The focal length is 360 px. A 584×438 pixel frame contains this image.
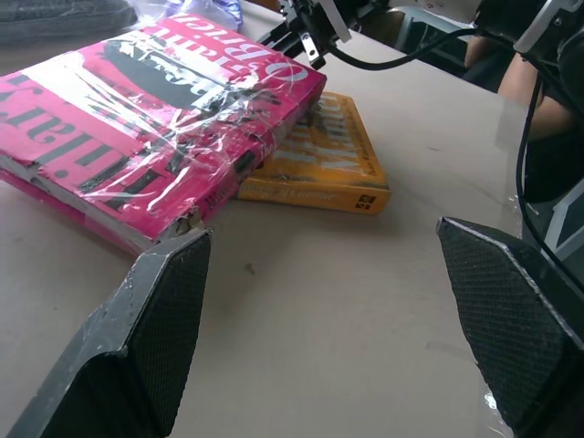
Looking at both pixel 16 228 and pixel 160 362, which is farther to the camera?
pixel 16 228

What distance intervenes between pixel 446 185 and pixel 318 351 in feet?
0.72

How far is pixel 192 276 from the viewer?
3.35 inches

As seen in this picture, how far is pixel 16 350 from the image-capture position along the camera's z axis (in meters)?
0.14

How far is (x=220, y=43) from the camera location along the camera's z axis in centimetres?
29.4

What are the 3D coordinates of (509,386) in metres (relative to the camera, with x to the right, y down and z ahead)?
(0.043, 0.033, 0.070)

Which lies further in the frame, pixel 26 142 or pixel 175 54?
pixel 175 54

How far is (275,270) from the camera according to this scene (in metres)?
0.21

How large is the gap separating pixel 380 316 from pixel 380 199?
0.09 meters

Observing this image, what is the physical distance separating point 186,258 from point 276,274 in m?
0.13

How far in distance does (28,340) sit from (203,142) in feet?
0.42

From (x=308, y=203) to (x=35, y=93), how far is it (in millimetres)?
176

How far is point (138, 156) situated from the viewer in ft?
0.63

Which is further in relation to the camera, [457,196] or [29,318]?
[457,196]

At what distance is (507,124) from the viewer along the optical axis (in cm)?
48.9

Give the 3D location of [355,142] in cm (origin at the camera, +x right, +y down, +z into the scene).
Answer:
(5.4, -6.6, 30.5)

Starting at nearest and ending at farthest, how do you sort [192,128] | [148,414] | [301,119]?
[148,414] < [192,128] < [301,119]

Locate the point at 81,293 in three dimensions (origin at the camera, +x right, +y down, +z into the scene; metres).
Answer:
(-0.098, 0.034, 0.165)

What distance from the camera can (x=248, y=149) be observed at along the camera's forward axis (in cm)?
21.7

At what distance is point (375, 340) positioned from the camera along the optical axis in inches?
7.57

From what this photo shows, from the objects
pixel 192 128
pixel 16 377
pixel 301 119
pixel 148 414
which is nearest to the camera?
pixel 148 414

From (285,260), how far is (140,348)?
156 mm

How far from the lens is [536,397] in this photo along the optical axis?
62 millimetres
